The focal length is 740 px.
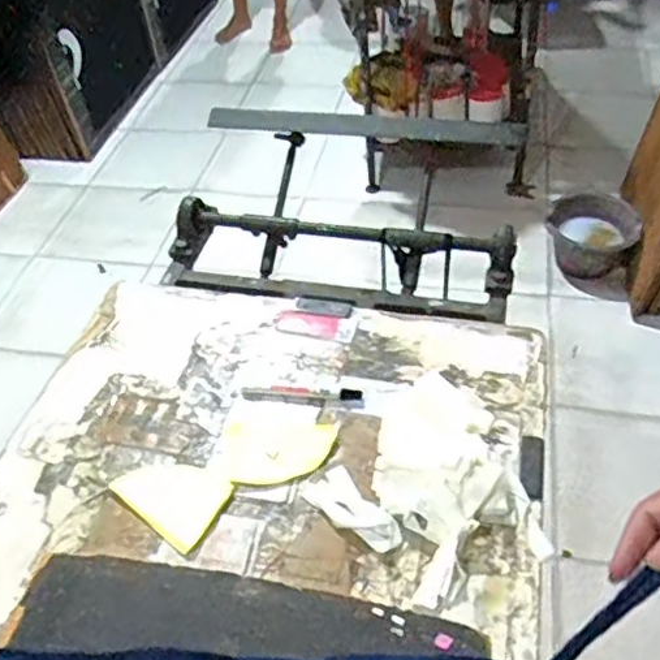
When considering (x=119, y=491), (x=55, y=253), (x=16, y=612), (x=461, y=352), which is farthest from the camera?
(x=55, y=253)

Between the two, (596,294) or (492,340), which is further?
(596,294)

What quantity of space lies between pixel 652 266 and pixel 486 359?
1395 mm

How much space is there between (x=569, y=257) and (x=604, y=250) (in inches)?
3.88

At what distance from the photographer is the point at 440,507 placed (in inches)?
29.35

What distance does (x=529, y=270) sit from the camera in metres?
2.162

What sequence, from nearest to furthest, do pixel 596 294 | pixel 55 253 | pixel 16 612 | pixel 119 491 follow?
pixel 16 612, pixel 119 491, pixel 596 294, pixel 55 253

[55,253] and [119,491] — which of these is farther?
[55,253]

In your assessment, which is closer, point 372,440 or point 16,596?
point 16,596

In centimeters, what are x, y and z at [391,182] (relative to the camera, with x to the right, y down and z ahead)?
(21.2, -51.0, 256.7)

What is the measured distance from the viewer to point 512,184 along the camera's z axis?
253.4 centimetres

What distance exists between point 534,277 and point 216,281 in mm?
1326

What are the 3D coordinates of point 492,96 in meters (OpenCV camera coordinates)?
(0.530, -0.759, 2.409)

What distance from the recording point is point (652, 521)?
0.477 metres

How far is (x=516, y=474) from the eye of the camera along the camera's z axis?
0.803 meters

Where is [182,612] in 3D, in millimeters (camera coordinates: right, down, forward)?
(-140, 268, 704)

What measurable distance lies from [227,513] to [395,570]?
186 millimetres

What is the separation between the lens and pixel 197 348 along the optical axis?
96.7cm

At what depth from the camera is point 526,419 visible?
0.858 m

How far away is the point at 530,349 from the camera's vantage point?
933 mm

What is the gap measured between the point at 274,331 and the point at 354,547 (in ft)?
1.073

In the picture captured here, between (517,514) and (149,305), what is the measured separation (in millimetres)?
564

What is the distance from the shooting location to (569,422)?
1833 mm
